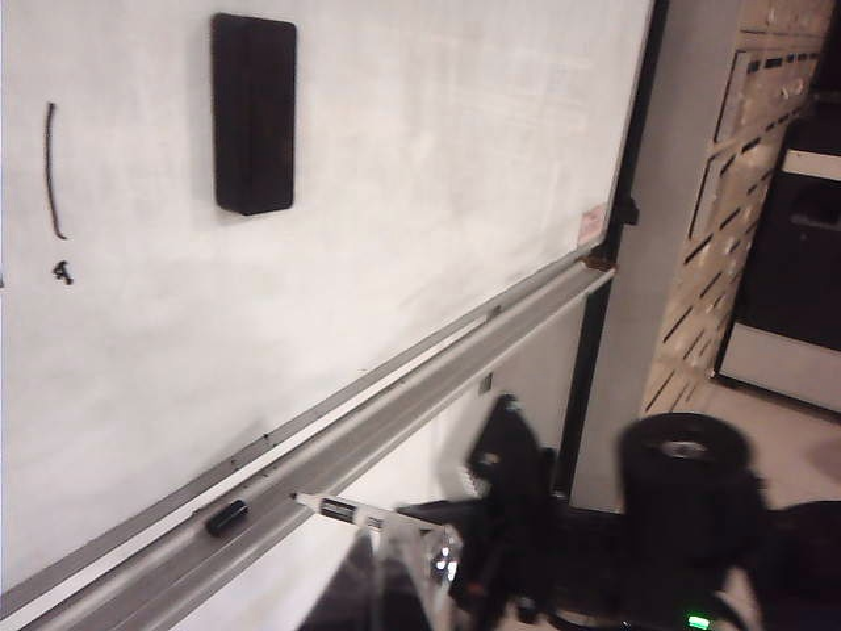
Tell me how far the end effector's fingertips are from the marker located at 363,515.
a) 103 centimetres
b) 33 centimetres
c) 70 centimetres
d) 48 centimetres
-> b
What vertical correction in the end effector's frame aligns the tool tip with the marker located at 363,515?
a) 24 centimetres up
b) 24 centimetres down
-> b
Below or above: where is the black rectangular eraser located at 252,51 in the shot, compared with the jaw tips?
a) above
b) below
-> a
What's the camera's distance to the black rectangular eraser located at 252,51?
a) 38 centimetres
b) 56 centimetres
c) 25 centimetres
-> a
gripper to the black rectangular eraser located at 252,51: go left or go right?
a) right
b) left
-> b
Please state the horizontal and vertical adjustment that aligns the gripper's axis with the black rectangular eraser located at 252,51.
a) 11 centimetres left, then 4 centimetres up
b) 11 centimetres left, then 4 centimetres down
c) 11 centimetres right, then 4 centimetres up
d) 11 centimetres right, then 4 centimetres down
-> a
